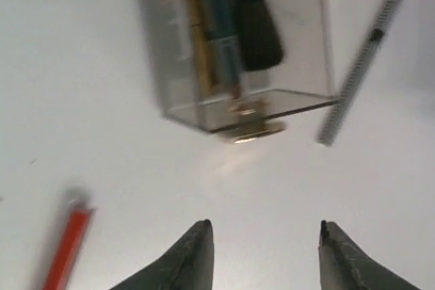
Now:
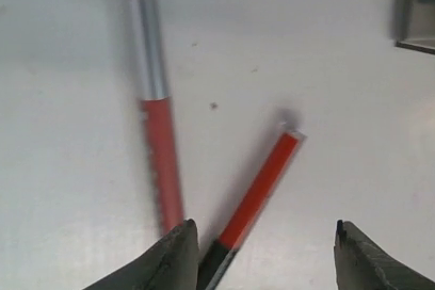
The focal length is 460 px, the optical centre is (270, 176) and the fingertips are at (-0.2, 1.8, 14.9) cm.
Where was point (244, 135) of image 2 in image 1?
[36, 219]
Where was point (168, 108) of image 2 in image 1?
out of view
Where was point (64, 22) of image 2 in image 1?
out of view
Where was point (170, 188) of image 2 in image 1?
out of view
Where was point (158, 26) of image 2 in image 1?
out of view
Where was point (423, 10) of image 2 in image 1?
[178, 82]
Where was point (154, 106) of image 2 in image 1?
out of view
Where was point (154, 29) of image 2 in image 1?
out of view
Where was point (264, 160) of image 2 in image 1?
[61, 236]
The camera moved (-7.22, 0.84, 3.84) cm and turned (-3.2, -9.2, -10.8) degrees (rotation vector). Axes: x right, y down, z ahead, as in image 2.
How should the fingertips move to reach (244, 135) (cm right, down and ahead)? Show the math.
Same point in image 1: (36, 219)
Lens distortion: small
Without the rotation = (36, 219) rotated by (3.2, 9.2, 10.8) degrees = (121, 156)
Parallax in x = 121 - 244 = -123 px
Pixels from centre = 121 - 270 = -149 px
Depth = (focal length · move right - pixels from centre · move ahead) / parallax = (460 · (-7.22) - (-149) · 3.84) / (-123) = (-3321.2 - (-572.16)) / (-123) = -2749.04 / (-123) = 22.3 cm
Right of the camera = (x - centre x) · depth / focal length = (244 - 270) · 22.3 / 460 = -1.3 cm
Down from the camera = (y - centre y) · depth / focal length = (135 - 176) · 22.3 / 460 = -2.0 cm
Offset = (right, down, depth) - fingertips = (-1.3, -2.0, 22.3) - (-0.2, 1.8, 14.9) = (-1.1, -3.8, 7.4) cm
Between the fingers? no
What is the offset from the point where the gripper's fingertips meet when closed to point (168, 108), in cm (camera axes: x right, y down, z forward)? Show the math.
Same point in image 1: out of view, so can't triangulate
Depth by eye ≈ 19.4 cm
Right of the camera = (x - centre x) · depth / focal length = (168 - 270) · 19.4 / 460 = -4.3 cm
Down from the camera = (y - centre y) · depth / focal length = (108 - 176) · 19.4 / 460 = -2.9 cm
Offset = (right, down, depth) - fingertips = (-4.3, -2.9, 19.4) - (-0.2, 1.8, 14.9) = (-4.1, -4.7, 4.5) cm
Between the fingers? no
